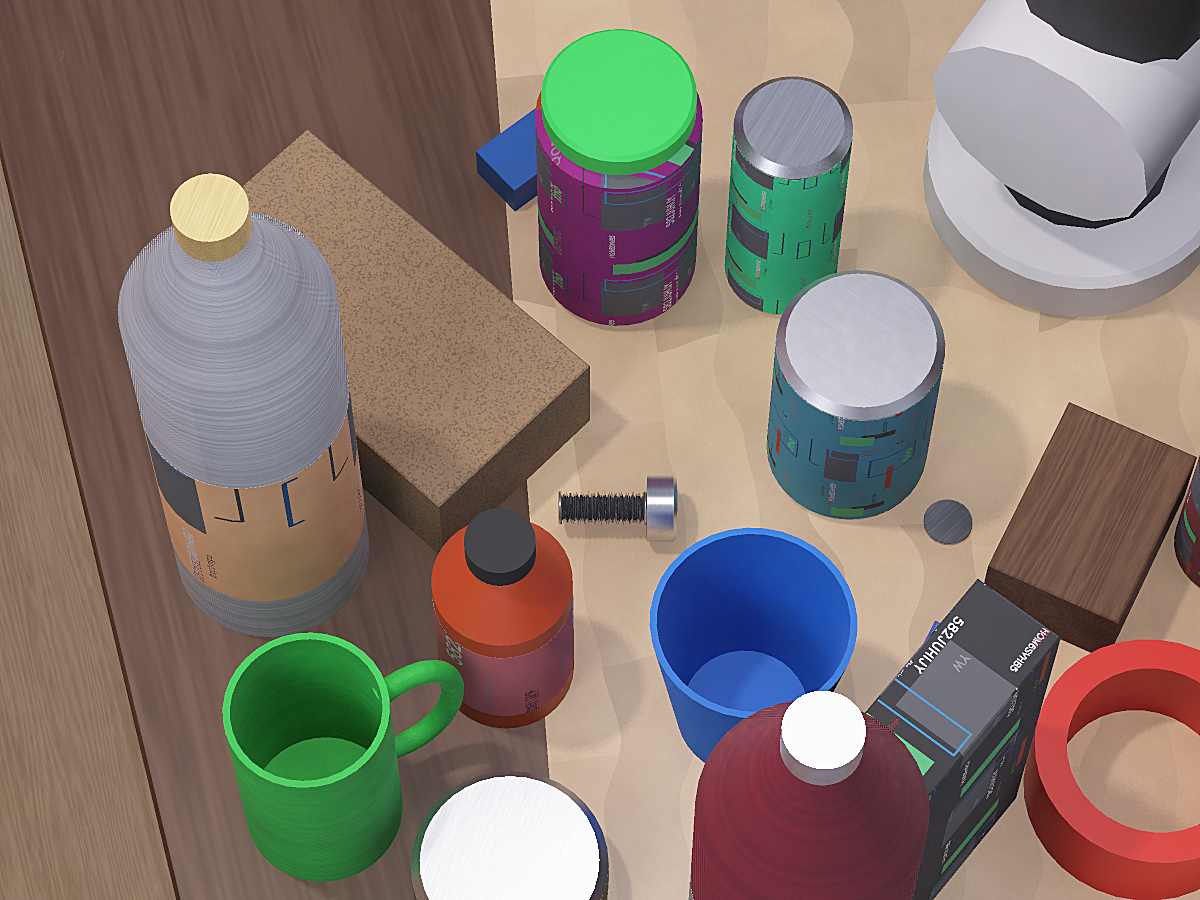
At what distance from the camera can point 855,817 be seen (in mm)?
1355

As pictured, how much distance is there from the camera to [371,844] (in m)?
1.614

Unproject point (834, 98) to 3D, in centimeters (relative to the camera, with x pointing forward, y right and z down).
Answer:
(165.2, 10.4, -15.6)

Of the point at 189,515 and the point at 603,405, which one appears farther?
the point at 603,405

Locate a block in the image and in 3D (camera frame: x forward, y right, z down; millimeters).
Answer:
(1089, 527), at (1660, 218, 34)

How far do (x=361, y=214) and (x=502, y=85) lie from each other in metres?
0.134

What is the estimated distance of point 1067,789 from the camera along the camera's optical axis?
1599 millimetres

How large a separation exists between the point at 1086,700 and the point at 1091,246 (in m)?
0.229

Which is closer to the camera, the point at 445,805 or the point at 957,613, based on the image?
the point at 957,613

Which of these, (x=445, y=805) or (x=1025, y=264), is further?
(x=1025, y=264)

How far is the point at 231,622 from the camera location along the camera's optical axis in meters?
1.676

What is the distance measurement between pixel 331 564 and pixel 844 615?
0.754ft

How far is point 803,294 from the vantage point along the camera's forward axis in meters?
1.636

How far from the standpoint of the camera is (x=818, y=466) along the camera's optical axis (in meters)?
1.663

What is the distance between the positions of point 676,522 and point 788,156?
174mm

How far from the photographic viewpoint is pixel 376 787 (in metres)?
1.568

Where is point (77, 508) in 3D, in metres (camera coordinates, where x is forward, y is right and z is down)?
(2.755, -0.386, 0.043)

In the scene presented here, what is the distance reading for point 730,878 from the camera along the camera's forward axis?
1.384m

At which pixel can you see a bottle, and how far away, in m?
[247, 412], 1.483 m
